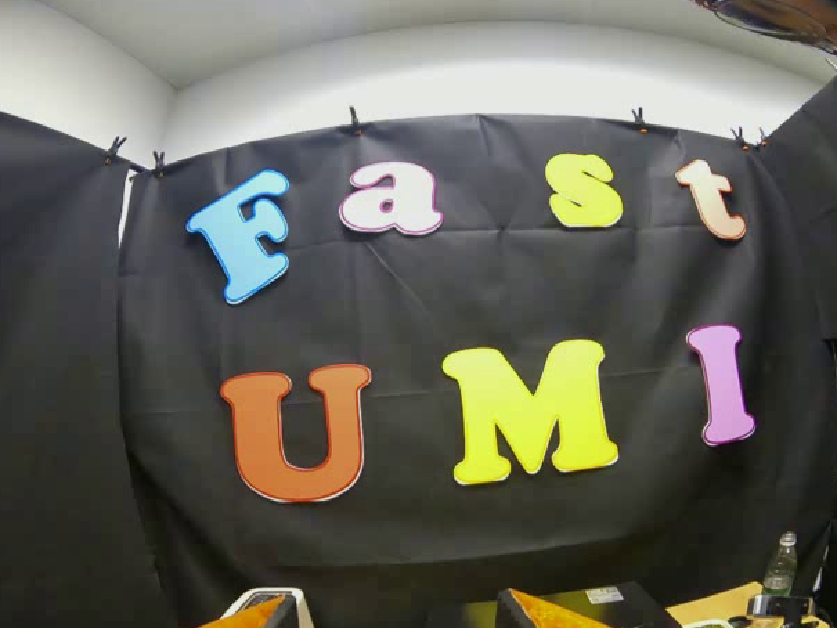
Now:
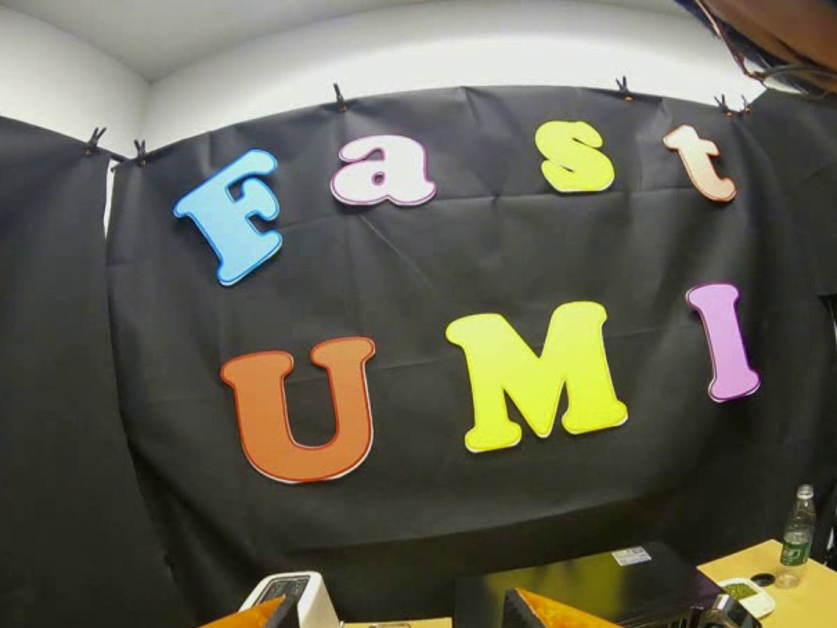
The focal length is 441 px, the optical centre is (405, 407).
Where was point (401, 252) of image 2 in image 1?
[404, 282]
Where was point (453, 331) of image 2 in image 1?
[449, 363]
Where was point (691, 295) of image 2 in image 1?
[691, 336]
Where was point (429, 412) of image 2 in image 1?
[420, 442]
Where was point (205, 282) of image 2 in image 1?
[211, 300]
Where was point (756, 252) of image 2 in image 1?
[762, 293]
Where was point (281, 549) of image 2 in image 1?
[267, 565]
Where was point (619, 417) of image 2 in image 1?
[609, 457]
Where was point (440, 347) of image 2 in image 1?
[436, 379]
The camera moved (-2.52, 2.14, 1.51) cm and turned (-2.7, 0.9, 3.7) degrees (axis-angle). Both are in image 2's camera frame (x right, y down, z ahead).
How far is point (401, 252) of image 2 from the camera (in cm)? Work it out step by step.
Match in image 1: (404, 282)
Lens distortion: too large to triangulate
Estimated depth: about 79.0 cm
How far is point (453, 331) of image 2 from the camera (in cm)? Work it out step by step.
Match in image 1: (449, 363)
Lens distortion: too large to triangulate
Estimated depth: about 78.0 cm
